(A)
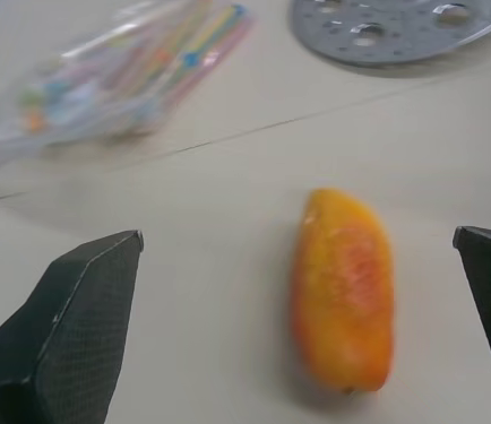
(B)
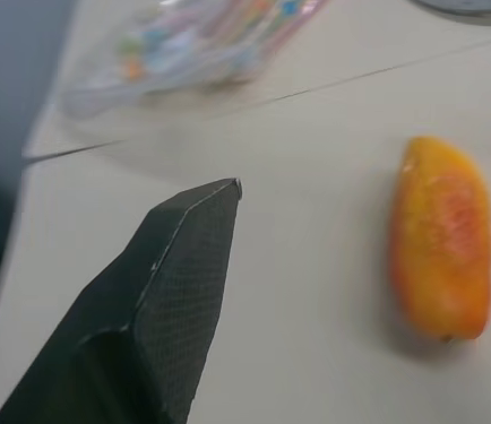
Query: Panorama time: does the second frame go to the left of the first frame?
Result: yes
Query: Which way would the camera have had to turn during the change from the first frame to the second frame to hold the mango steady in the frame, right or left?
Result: right
